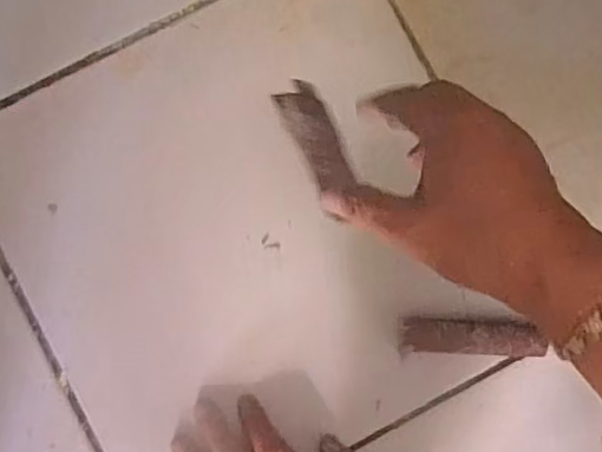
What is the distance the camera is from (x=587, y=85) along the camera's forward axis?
1.526 feet

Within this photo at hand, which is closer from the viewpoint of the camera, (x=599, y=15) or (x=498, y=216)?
(x=498, y=216)

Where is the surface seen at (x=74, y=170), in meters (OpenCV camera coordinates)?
(-0.157, -0.039, 0.469)

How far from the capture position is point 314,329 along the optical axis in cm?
46.8

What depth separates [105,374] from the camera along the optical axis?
468 millimetres

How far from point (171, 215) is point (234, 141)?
0.223ft

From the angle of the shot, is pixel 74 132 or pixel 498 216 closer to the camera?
pixel 498 216

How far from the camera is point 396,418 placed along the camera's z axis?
1.516 feet

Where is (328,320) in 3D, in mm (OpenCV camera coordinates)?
(20, 66, 469)

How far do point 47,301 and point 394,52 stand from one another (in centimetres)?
29.6

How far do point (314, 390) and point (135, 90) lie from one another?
0.801 feet

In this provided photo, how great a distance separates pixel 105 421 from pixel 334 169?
0.783ft

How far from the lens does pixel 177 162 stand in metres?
0.470

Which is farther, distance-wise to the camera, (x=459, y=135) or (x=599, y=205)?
(x=599, y=205)

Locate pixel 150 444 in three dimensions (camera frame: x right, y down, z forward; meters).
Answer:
(-0.102, 0.148, 0.466)

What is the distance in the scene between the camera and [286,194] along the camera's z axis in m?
0.465

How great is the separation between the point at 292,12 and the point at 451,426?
0.311m

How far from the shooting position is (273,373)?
0.467 m

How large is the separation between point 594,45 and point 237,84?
0.259 metres

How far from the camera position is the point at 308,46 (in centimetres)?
46.1

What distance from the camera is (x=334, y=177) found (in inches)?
15.06
